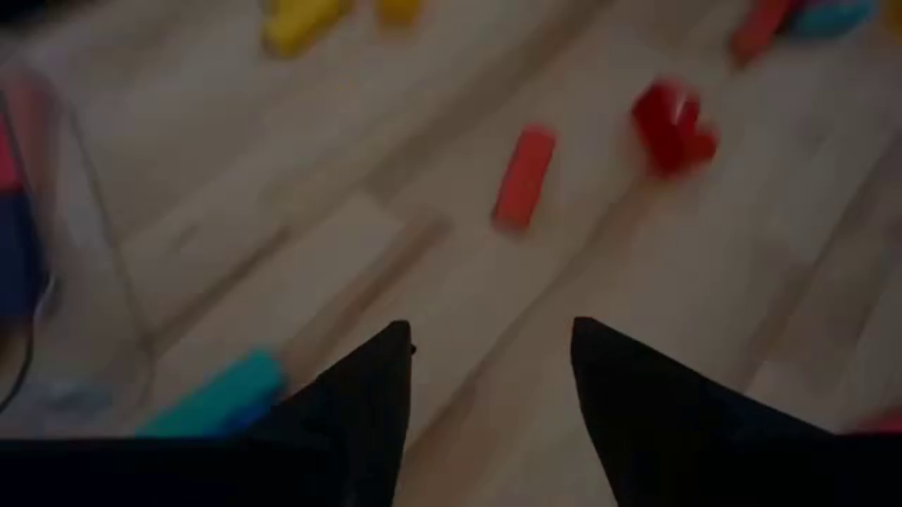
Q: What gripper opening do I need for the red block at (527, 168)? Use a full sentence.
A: In reality, the red block at (527, 168) is 2.5 centimetres wide.
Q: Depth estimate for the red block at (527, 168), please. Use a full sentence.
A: The distance between the camera and the red block at (527, 168) comes out to 30.8 centimetres.
